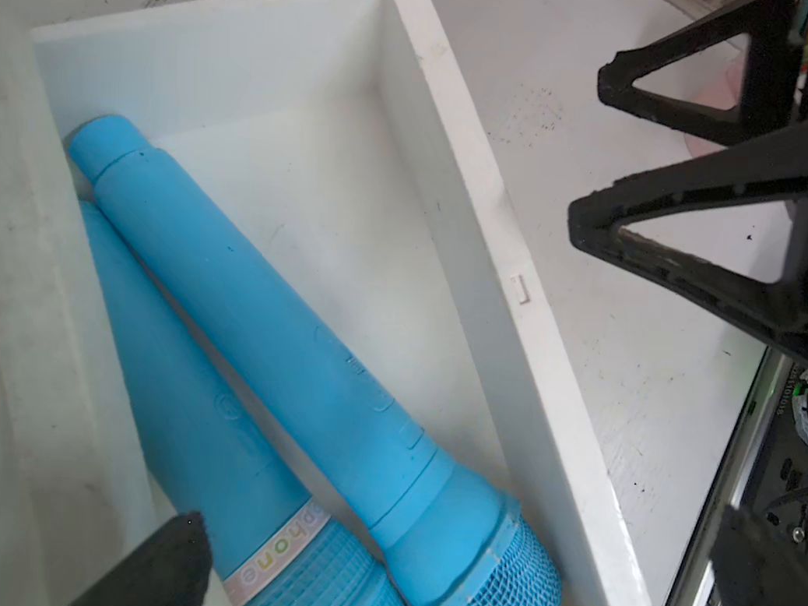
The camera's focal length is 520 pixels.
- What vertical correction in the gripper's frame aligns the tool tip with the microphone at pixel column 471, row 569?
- 7.2 centimetres down
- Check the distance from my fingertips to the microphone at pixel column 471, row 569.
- 8.3 centimetres
